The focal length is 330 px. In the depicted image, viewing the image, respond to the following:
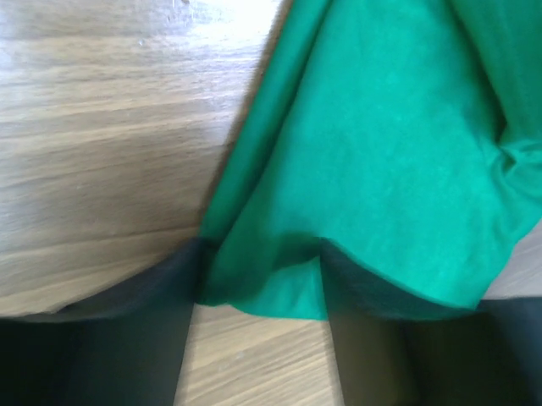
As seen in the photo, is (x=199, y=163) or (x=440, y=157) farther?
(x=440, y=157)

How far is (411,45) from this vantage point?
149mm

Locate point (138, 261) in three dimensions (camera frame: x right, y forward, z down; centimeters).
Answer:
(-5.8, 14.2, 2.3)

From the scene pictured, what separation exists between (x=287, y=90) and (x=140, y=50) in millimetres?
56

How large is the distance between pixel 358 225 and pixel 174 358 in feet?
0.336

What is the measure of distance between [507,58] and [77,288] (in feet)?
0.685

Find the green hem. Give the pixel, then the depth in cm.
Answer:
[262,292], 15.1 cm

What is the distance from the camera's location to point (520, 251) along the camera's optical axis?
311 millimetres

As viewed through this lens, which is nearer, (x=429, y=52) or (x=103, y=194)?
(x=103, y=194)

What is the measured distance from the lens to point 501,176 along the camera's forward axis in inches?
7.37

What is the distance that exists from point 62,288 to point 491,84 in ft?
0.707

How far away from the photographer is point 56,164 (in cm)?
11.4

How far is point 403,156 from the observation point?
164 mm

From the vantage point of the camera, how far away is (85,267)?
0.435ft

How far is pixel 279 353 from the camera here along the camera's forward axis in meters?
0.210

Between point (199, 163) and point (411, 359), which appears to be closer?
point (411, 359)

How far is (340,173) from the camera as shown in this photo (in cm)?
15.2

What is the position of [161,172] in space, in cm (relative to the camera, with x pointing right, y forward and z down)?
(-4.4, 13.1, -1.4)
